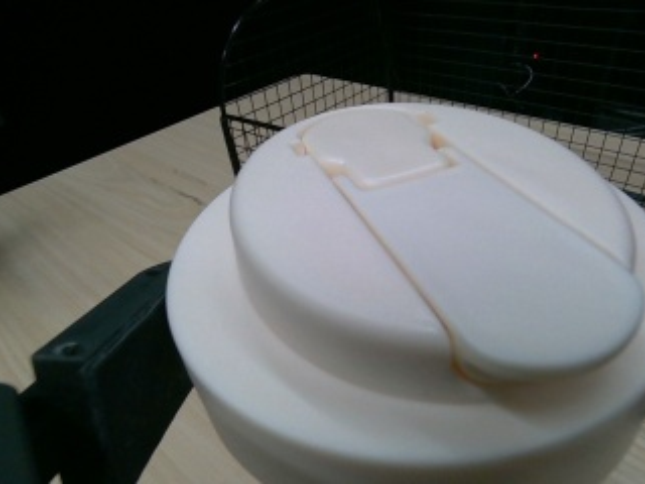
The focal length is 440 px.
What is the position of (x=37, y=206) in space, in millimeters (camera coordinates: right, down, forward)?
(-278, -35, 452)

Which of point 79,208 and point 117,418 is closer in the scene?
point 117,418

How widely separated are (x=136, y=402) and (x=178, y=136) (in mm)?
537

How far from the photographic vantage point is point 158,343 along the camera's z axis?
7.5cm

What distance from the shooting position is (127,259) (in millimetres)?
365

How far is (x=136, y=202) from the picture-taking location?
0.437 meters

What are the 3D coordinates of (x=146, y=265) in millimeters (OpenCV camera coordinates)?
(-137, 18, 355)

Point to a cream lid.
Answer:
[438,251]

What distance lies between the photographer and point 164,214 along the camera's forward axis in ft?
1.358

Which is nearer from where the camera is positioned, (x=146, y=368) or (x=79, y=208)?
(x=146, y=368)

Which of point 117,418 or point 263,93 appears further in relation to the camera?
point 263,93

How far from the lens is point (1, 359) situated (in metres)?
0.294

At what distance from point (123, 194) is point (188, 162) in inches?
3.07

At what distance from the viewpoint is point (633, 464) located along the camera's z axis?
18.9 cm

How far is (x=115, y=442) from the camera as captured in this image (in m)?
0.065

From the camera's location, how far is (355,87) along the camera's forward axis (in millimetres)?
636

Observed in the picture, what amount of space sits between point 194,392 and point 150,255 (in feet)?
0.494

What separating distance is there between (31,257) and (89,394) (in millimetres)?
383
